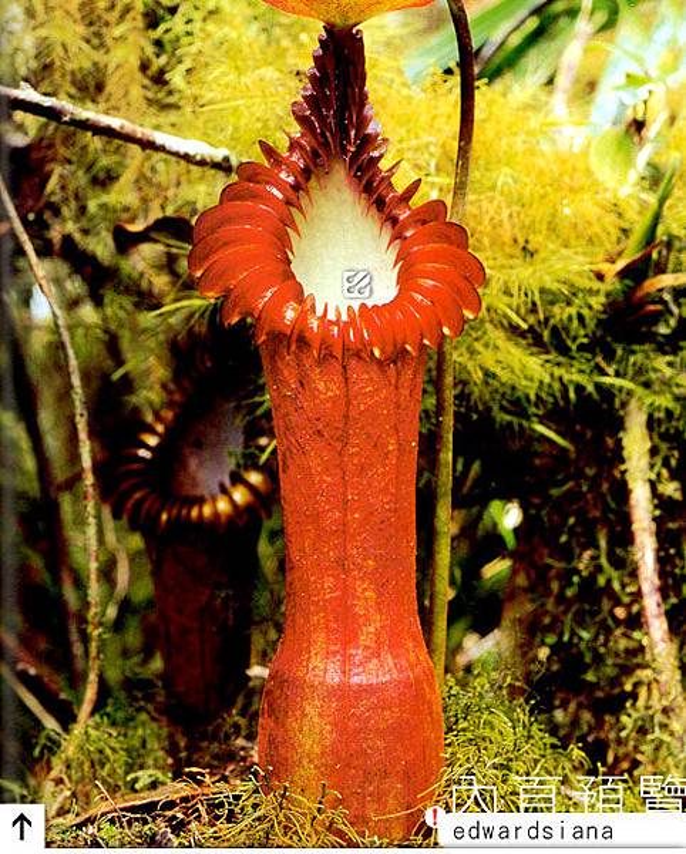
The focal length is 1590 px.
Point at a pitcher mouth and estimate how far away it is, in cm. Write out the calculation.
Pixel: (336, 232)
Edges: (319, 39), (387, 357)
Size in pixels = sqrt((387 - 319)^2 + (357 - 39)^2) = 325 px
True size: about 12.3 cm
Distance from the camera = focal length * true size / size in pixels = 1590 * 12.3 / 325 = 60.2 cm
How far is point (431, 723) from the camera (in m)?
0.60
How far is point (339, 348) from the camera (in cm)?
58.1
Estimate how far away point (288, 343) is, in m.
0.58
